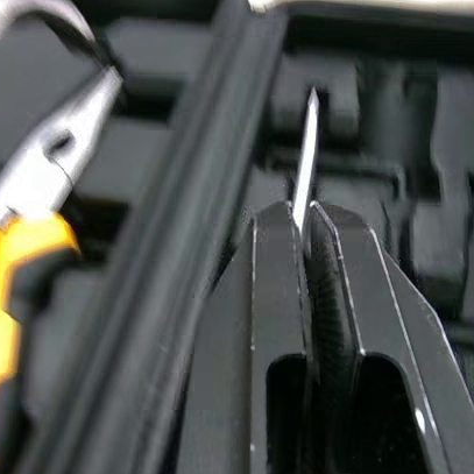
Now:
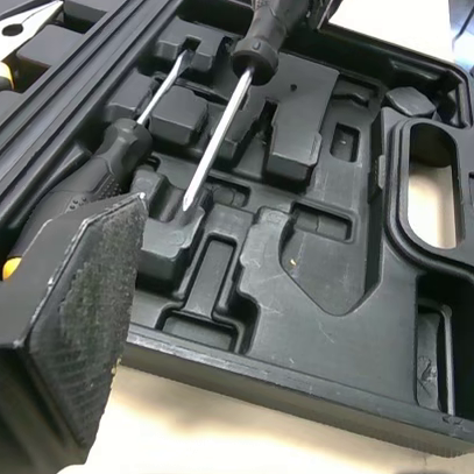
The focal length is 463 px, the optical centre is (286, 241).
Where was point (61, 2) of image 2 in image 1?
[120, 80]
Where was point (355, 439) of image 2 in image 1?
out of view
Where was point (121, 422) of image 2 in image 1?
out of view
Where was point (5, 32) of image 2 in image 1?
[48, 151]
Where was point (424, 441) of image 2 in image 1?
out of view
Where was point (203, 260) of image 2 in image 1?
out of view
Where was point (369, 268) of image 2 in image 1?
out of view
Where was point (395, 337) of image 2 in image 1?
out of view
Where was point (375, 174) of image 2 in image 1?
out of view
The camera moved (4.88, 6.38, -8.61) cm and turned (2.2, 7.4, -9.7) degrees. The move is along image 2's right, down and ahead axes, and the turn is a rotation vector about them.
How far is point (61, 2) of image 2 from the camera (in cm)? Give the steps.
Same point in image 1: (120, 80)
Lens distortion: small
Corrected for the turn = (120, 80) rotated by (-2.2, -7.4, 9.7) degrees = (82, 60)
Disparity in y = 60 - 2 = 58 px
Pixels from centre = 60 - 241 = -181 px
Depth = (focal length * move down - pixels from centre * move ahead) / disparity = (463 * 6.38 - (-181) * (-8.61)) / 58 = (2953.94 - 1558.41) / 58 = 1395.53 / 58 = 24.1 cm
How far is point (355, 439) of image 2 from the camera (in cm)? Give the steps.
Same point in image 1: out of view, so can't triangulate
Depth by eye: about 15.9 cm
